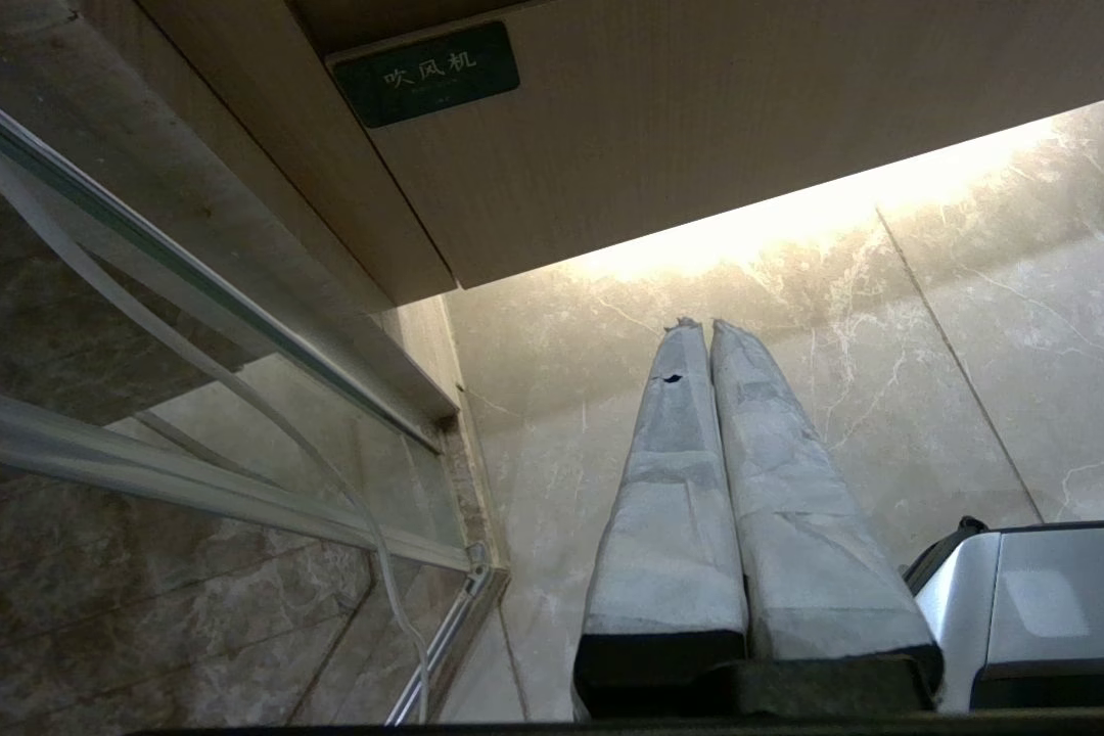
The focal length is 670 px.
What is the longest dimension of the small black label near (405, 83) in cm? No need to be exact. 10 centimeters.
What's the minimum gripper opening that fits around the small black label near (405, 83) in cm? No need to be exact. 4 centimeters.
